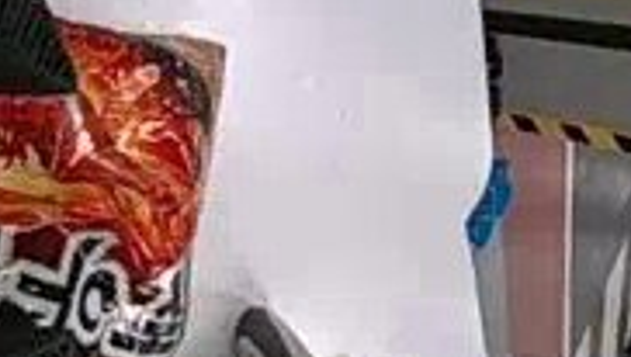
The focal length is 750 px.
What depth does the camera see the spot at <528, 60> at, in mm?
~2534 millimeters

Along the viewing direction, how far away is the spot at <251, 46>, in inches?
~15.4 inches

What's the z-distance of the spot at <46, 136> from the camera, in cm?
~24.2 centimeters

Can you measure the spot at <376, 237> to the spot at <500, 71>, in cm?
~212.7 centimeters

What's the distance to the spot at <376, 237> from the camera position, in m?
~0.566 meters

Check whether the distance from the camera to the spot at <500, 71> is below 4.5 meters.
yes

